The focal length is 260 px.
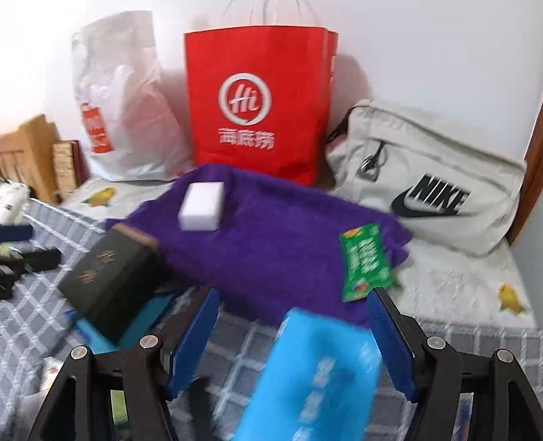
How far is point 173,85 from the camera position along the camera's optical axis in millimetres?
494

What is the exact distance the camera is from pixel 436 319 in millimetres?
239

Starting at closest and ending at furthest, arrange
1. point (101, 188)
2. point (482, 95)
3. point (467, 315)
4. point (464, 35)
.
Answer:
point (467, 315) → point (464, 35) → point (482, 95) → point (101, 188)

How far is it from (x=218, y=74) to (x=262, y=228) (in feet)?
0.819

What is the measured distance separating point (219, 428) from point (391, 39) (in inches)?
23.41

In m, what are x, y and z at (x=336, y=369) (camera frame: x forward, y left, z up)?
(0.163, -0.046, -0.110)

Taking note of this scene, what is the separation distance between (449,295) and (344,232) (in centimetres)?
17.8

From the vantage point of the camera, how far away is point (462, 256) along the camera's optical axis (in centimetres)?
32.8

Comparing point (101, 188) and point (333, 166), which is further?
point (101, 188)

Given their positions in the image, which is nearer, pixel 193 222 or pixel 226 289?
pixel 226 289

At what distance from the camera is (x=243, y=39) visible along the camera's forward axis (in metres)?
0.306

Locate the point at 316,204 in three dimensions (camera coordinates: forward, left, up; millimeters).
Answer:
(388, -68, 24)

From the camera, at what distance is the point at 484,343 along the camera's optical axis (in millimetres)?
196

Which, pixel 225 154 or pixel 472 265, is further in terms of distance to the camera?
pixel 225 154

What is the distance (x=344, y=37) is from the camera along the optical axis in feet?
1.199

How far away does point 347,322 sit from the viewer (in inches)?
9.70

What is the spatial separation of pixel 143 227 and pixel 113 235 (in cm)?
6.0

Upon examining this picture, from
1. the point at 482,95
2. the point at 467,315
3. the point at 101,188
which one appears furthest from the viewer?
the point at 101,188

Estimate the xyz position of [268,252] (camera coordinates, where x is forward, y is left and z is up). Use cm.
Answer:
(33.0, 0.4, -4.1)

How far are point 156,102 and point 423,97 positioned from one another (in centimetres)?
49.1

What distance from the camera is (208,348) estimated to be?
0.759ft

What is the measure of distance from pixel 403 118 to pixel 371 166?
0.090 meters

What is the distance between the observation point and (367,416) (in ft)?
0.437
